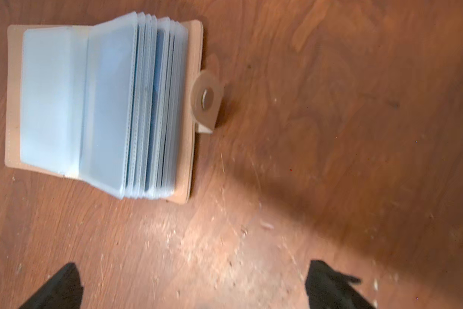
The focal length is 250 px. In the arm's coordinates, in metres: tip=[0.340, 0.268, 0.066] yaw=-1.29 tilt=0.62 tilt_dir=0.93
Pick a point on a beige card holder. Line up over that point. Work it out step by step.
Beige card holder: pixel (201, 97)
Going straight down, the gripper lands at: (235, 230)
Error right in the image ≈ -0.008 m
Error up in the image ≈ 0.068 m
Image right, in the arm's axes = (cos(yaw), sin(yaw)) = (cos(-1.29), sin(-1.29)) = (0.277, -0.961)
Image up, in the arm's axes = (-sin(yaw), cos(yaw)) = (0.961, 0.277)
Move = error right · image right + error up · image up = -0.008 · (0.277, -0.961) + 0.068 · (0.961, 0.277) = (0.063, 0.027) m
Goal = tip + move = (0.340, 0.268) + (0.063, 0.027) = (0.403, 0.295) m
Distance to move = √(0.063² + 0.027²) = 0.069 m
Lined up before moving (within 0.02 m)? 0.069 ≥ 0.02, so no
